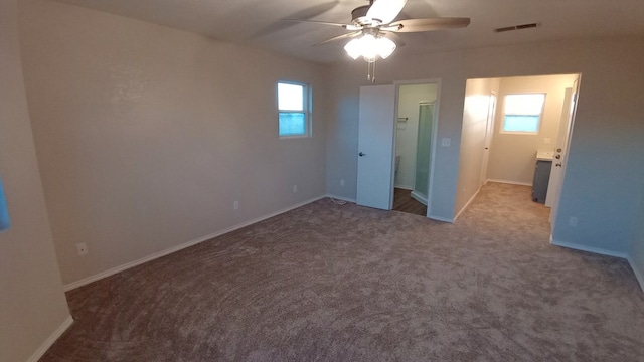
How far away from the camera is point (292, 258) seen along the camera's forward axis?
10.6 feet

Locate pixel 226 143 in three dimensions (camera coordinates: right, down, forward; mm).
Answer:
(-1226, -487, 3760)

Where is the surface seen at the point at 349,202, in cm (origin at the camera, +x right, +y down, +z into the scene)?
(51, 40, 535)

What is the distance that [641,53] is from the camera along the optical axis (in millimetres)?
3004

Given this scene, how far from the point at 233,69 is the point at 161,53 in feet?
2.97

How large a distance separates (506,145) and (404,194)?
2.93m

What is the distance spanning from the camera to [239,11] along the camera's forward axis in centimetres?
249

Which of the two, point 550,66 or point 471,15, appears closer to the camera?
point 471,15

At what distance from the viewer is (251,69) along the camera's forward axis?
391 cm

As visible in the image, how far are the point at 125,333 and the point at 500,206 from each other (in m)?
5.54

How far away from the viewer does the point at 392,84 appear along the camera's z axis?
4535 mm

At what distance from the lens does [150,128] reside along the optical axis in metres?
2.99

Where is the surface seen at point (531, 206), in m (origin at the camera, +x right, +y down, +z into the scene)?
(3.72, 0.45, 5.16)

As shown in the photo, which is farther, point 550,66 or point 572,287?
point 550,66

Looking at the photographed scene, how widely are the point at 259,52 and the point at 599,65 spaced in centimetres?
399

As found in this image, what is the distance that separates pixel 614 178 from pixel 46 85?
5.60 m

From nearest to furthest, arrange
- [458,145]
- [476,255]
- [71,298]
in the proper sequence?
[71,298] < [476,255] < [458,145]

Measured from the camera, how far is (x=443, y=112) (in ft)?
13.7

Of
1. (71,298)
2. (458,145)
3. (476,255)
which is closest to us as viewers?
(71,298)

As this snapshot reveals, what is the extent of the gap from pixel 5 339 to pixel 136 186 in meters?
1.57

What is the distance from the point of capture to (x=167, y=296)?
2.54 metres

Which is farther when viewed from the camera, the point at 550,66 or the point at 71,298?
the point at 550,66

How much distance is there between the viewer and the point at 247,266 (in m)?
3.04
